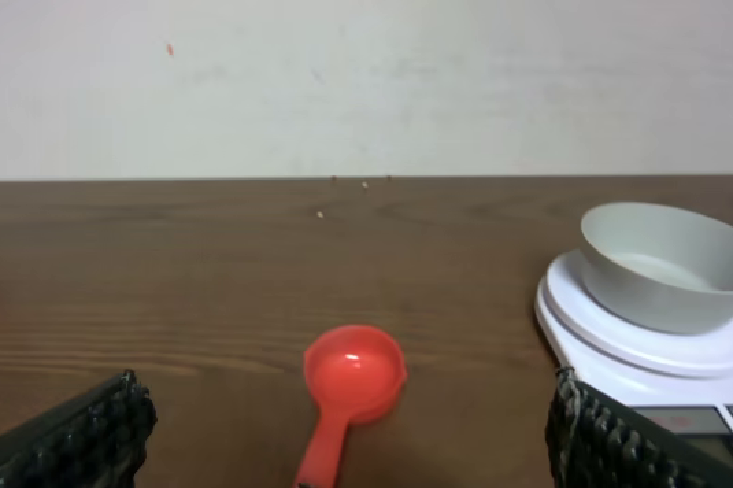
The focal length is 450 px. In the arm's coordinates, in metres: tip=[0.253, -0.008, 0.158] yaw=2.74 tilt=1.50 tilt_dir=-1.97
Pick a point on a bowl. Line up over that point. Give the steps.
Bowl: at (680, 269)
Spot straight below the gripper: below the picture
Gap right in the picture ≈ 0.259 m
Gap up in the picture ≈ 0.229 m
Picture right, in the arm's axes = (cos(yaw), sin(yaw)) = (cos(2.74), sin(2.74)) = (-0.920, 0.391)
Picture up, in the arm's axes = (-sin(yaw), cos(yaw)) = (-0.391, -0.920)
Move = gap right · picture right + gap up · picture up = 0.259 · (-0.920, 0.391) + 0.229 · (-0.391, -0.920) = (-0.328, -0.109) m
Target = tip + move = (0.253, -0.008) + (-0.328, -0.109) = (-0.075, -0.117) m
Length of the move = √((-0.328)² + (-0.109)²) = 0.346 m
Lined up already (within 0.02 m)? 0.346 ≥ 0.02, so no
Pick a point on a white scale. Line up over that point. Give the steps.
White scale: at (703, 383)
Spot straight below the gripper: below the picture
Gap right in the picture ≈ 0.220 m
Gap up in the picture ≈ 0.132 m
Picture right, in the arm's axes = (cos(yaw), sin(yaw)) = (cos(2.74), sin(2.74)) = (-0.920, 0.391)
Picture up, in the arm's axes = (-sin(yaw), cos(yaw)) = (-0.391, -0.920)
Move = gap right · picture right + gap up · picture up = 0.220 · (-0.920, 0.391) + 0.132 · (-0.391, -0.920) = (-0.254, -0.035) m
Target = tip + move = (0.253, -0.008) + (-0.254, -0.035) = (-0.001, -0.043) m
Length of the move = √((-0.254)² + (-0.035)²) = 0.256 m
Lined up already (within 0.02 m)? 0.256 ≥ 0.02, so no
